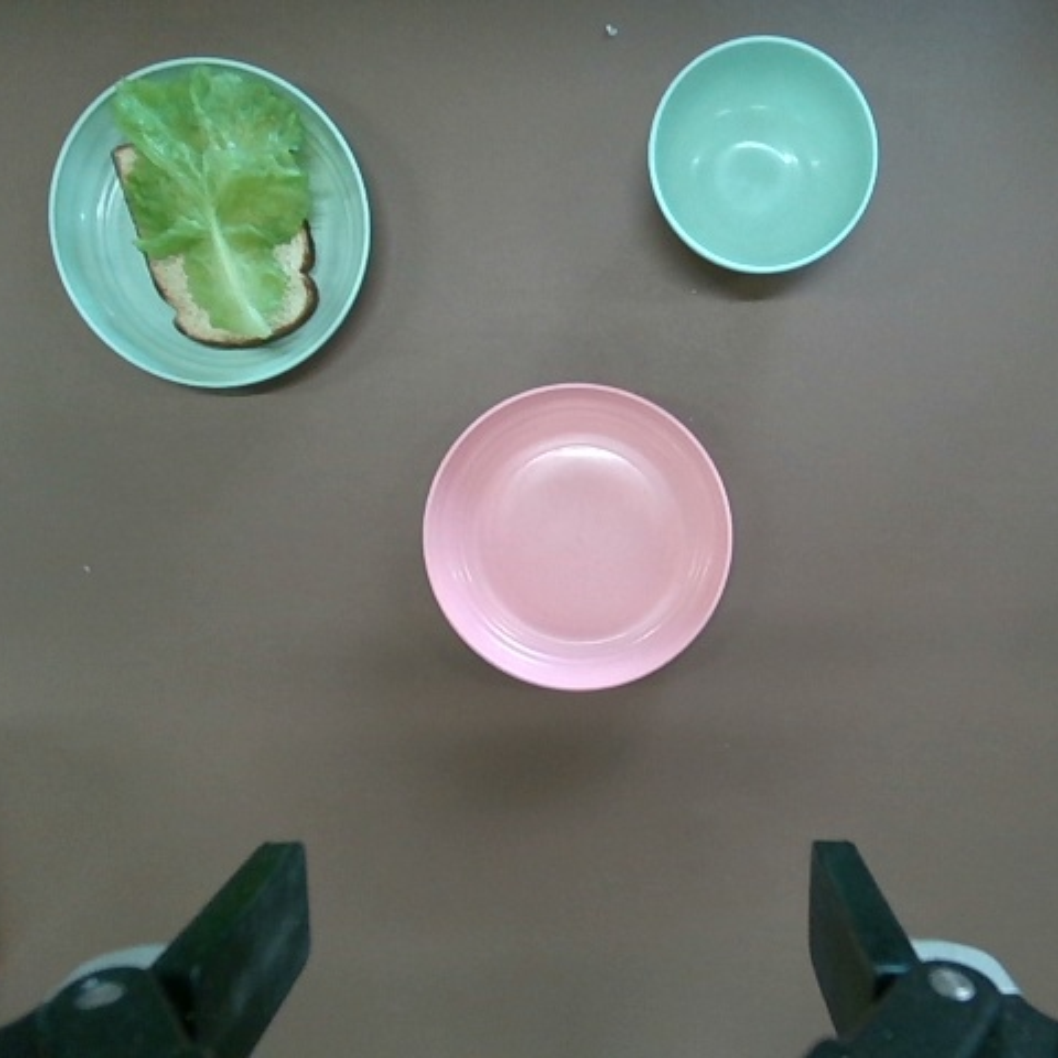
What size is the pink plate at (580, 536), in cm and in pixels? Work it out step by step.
Real size ≈ 19.9 cm
Edges: (468, 428), (687, 646)
Apparent size = √((687 − 468)² + (646 − 428)²) = 309 px
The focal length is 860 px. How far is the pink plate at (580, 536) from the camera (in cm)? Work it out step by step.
Depth = focal length × real size / apparent size = 860 × 19.9 / 309 = 55.4 cm
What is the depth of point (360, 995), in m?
0.604
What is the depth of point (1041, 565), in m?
0.576
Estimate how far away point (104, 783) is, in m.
0.591
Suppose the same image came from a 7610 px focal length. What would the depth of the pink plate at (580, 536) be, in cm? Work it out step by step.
Depth = focal length × real size / apparent size = 7610 × 19.9 / 309 = 490.1 cm
